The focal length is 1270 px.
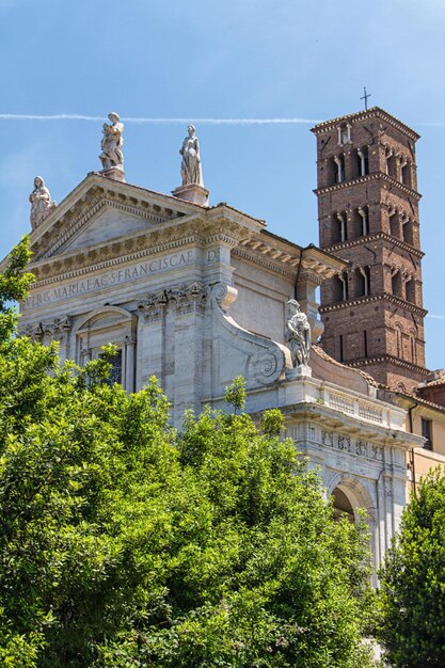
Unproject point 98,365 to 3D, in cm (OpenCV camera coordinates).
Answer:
(-259, 66, 2652)

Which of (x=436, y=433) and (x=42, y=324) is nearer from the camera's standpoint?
(x=42, y=324)

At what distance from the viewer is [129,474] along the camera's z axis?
84.2 feet

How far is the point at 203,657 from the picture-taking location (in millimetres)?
23266

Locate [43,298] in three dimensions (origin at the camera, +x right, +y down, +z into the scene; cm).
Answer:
(-664, -132, 4697)

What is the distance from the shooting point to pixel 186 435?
98.5 feet

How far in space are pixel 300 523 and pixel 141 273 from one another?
1739 centimetres

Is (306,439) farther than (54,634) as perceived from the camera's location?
Yes

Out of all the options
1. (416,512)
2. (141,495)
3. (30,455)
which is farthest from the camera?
(416,512)

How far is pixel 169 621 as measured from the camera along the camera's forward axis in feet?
79.4

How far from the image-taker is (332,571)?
26.7 m

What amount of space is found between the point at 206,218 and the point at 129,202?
388 centimetres

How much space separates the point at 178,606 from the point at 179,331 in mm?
18207

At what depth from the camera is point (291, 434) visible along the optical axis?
3825 centimetres

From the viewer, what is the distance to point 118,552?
20859mm

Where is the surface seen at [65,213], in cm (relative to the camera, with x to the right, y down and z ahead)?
(-570, -436, 4609)

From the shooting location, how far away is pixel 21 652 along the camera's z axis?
18750 mm

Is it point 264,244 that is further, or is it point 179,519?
point 264,244

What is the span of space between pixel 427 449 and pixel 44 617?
38125 millimetres

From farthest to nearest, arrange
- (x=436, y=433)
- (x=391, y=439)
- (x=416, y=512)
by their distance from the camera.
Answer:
(x=436, y=433)
(x=391, y=439)
(x=416, y=512)

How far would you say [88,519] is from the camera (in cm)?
2188

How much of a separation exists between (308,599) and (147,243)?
20196 mm

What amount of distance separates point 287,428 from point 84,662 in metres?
17.0
